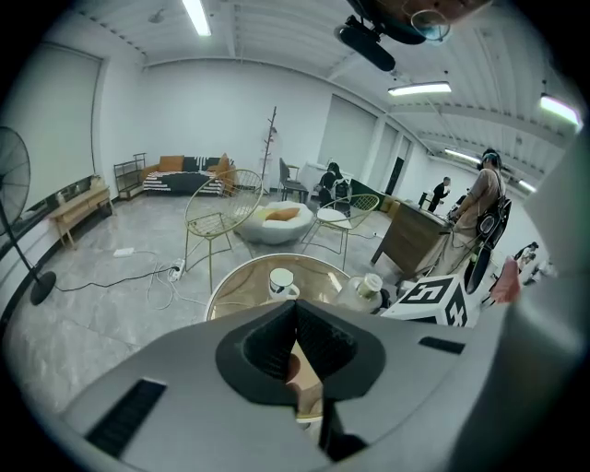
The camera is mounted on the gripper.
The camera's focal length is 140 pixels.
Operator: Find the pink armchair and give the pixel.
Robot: I can't find the pink armchair in this picture.
